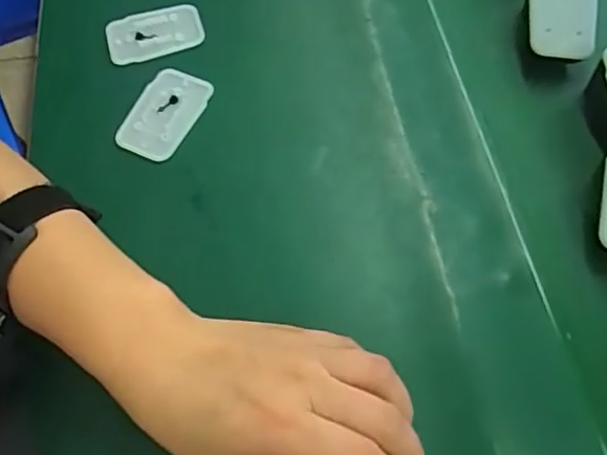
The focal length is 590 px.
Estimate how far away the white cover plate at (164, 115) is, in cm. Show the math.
Edges: (191, 75), (138, 155)
Physical span ≈ 6.7 cm
Apparent span = √((191 − 138)² + (155 − 75)²) = 96 px
Depth = focal length × physical span / apparent span = 590 × 6.7 / 96 = 41.2 cm
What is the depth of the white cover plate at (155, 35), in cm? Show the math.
Edges: (107, 46), (202, 24)
Physical span ≈ 7.4 cm
Apparent span = √((202 − 107)² + (46 − 24)²) = 98 px
Depth = focal length × physical span / apparent span = 590 × 7.4 / 98 = 44.6 cm
